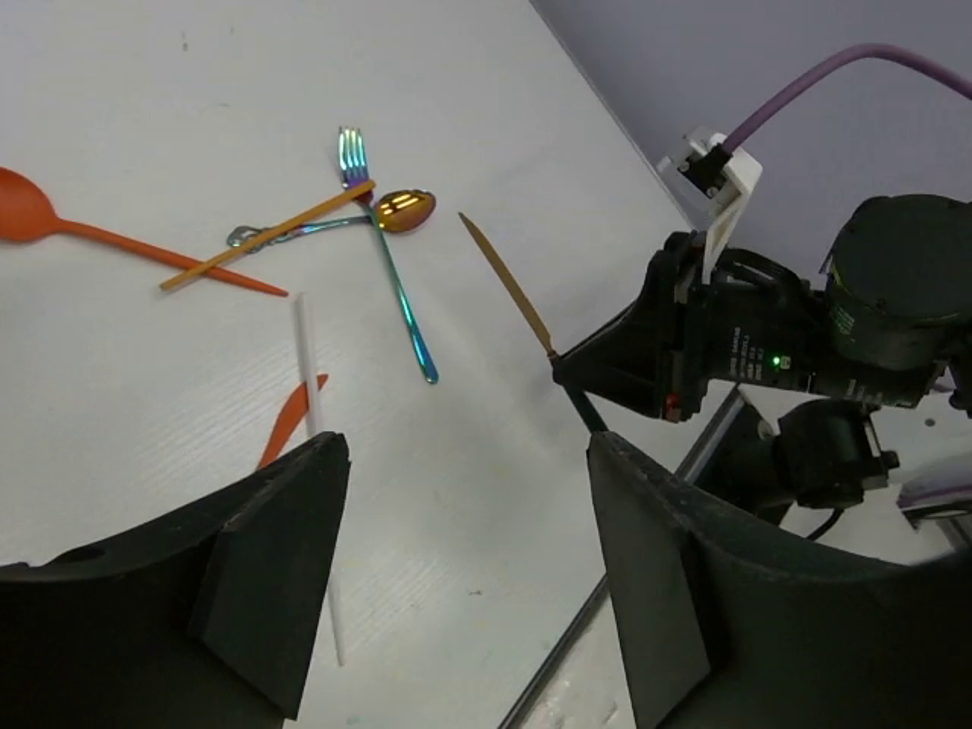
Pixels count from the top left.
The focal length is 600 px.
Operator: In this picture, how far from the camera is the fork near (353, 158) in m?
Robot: 0.467 m
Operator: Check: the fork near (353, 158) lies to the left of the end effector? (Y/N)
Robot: Y
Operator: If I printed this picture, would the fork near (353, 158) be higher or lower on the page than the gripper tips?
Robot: higher
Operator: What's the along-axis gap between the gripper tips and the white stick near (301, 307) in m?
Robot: 0.204 m
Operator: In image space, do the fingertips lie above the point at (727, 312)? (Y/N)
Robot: N
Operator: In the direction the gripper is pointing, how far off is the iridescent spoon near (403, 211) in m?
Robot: 0.305 m
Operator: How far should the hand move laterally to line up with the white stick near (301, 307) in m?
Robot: 0.120 m left
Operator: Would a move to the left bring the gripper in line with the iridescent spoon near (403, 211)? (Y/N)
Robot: Y
